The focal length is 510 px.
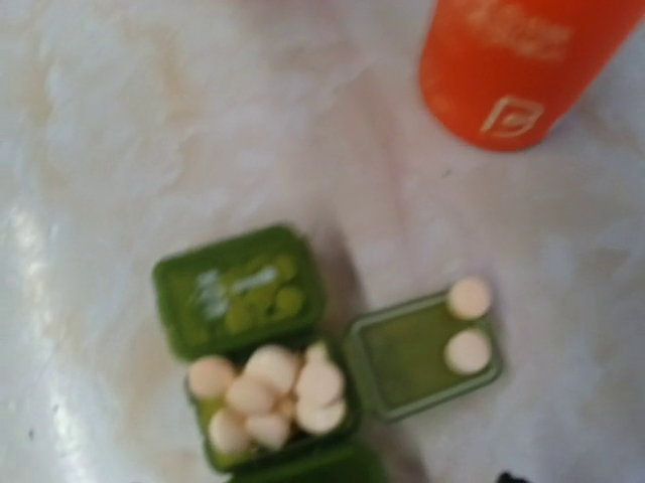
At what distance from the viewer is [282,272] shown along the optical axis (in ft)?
0.429

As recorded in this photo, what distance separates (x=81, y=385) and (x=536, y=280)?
0.473ft

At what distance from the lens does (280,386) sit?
0.395 ft

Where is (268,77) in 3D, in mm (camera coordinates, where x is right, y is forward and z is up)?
(-17, 174, 57)

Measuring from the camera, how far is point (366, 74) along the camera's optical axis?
0.175 metres

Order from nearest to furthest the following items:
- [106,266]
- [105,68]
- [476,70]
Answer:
[476,70]
[106,266]
[105,68]

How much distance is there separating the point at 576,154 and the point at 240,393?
13.7cm

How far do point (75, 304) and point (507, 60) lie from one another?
143mm

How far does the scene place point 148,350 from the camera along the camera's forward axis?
14.7 cm

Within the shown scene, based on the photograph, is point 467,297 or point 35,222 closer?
point 467,297

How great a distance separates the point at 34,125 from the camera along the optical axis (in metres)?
0.169

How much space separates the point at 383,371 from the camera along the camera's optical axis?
135 mm

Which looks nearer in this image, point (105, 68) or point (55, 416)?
point (55, 416)

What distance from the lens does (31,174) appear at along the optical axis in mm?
164

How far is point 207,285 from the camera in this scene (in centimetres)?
13.0

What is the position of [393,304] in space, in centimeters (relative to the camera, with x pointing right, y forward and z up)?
(2.3, 15.2, -1.9)

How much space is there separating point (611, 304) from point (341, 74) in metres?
0.119

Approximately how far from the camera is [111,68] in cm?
17.6

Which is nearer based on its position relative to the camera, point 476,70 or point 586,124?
point 476,70

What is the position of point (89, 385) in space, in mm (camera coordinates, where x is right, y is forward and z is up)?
(-69, 144, -43)

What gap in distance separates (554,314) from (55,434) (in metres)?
0.157

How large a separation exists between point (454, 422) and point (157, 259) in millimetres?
102

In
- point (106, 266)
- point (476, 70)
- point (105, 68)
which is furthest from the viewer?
point (105, 68)
